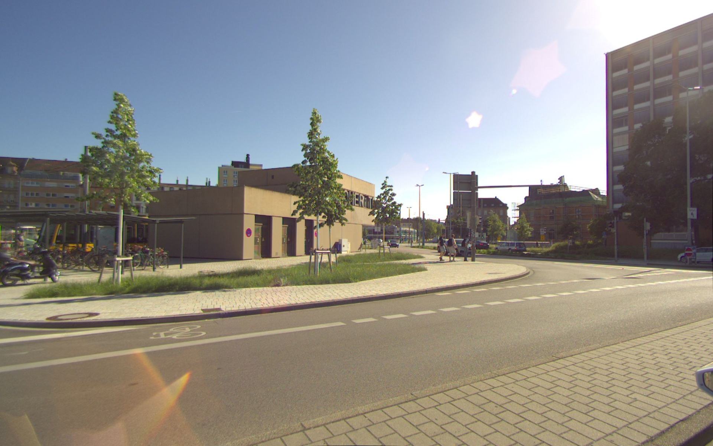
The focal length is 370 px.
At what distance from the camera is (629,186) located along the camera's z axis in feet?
159

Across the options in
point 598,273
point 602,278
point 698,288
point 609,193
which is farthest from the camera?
point 609,193

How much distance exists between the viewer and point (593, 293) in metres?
9.38

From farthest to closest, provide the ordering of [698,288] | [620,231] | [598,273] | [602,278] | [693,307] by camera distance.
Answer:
[620,231], [598,273], [602,278], [698,288], [693,307]

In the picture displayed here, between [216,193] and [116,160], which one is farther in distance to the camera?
[216,193]

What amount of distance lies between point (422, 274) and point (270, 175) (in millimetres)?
23504

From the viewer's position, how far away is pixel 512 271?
14923 millimetres

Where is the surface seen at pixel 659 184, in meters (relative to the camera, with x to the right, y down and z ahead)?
(34.56, -4.49, 42.08)

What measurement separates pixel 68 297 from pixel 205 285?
3203mm

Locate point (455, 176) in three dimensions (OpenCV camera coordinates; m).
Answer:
(6.94, -3.39, 26.46)

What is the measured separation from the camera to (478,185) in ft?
86.6

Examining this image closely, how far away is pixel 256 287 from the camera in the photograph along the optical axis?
10770 mm

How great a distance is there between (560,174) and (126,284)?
29.4 metres

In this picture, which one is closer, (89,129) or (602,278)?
(89,129)

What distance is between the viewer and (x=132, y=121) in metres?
11.8

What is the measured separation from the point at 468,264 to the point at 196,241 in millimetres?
17697

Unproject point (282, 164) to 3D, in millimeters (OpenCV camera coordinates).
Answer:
(-6899, -5308, 33018)

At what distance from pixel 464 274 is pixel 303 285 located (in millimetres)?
6188

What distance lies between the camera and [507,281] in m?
11.9

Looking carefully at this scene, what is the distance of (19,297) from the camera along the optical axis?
30.4 feet

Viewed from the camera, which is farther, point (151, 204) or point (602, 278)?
point (151, 204)

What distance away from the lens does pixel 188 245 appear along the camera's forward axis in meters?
25.1

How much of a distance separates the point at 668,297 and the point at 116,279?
1478 centimetres
